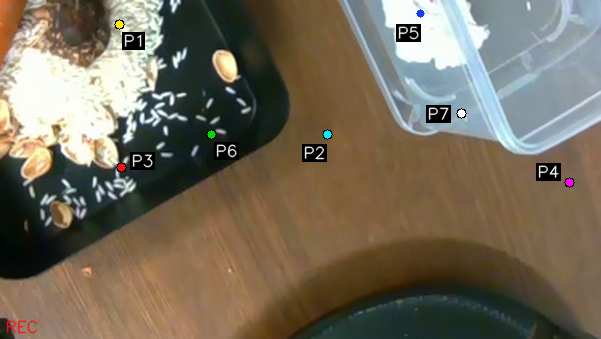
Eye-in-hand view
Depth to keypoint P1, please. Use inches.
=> Approx. 11.4 inches
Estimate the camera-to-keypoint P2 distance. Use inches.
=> Approx. 13.7 inches
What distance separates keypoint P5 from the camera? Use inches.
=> Approx. 13.1 inches
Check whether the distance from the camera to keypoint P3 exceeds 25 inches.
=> No
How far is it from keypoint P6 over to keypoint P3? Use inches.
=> Approx. 2.3 inches
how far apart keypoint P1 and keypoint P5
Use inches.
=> Approx. 7.3 inches
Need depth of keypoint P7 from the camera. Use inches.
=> Approx. 13.0 inches
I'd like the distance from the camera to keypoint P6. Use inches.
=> Approx. 12.7 inches
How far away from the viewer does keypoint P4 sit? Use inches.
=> Approx. 16.5 inches
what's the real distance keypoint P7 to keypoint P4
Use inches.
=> Approx. 5.9 inches
